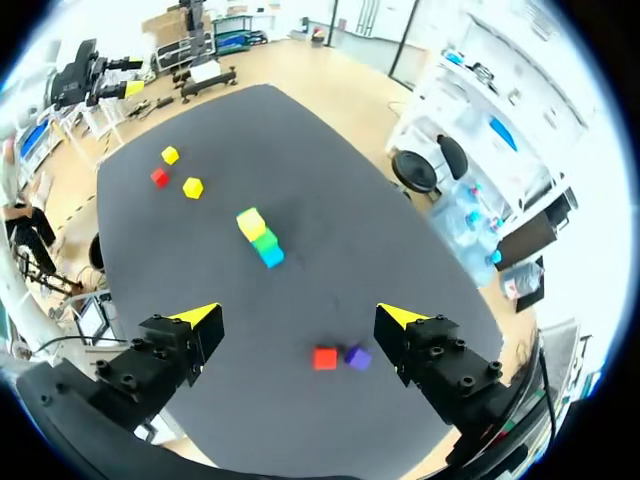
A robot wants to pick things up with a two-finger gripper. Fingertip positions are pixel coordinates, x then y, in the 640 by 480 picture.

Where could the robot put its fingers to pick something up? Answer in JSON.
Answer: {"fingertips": [[256, 254], [261, 213]]}

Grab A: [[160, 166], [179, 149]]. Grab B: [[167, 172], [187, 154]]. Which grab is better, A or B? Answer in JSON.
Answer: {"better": "A", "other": "misses"}

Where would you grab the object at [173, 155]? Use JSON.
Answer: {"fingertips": [[162, 163], [181, 151]]}

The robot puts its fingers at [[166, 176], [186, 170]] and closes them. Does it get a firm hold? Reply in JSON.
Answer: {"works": false, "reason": "finger_hits_object"}

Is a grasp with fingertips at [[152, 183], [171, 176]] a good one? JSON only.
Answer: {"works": true}

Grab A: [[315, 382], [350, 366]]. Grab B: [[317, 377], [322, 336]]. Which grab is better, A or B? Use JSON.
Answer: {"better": "B", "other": "misses"}

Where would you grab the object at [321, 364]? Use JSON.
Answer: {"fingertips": [[306, 357], [339, 356]]}

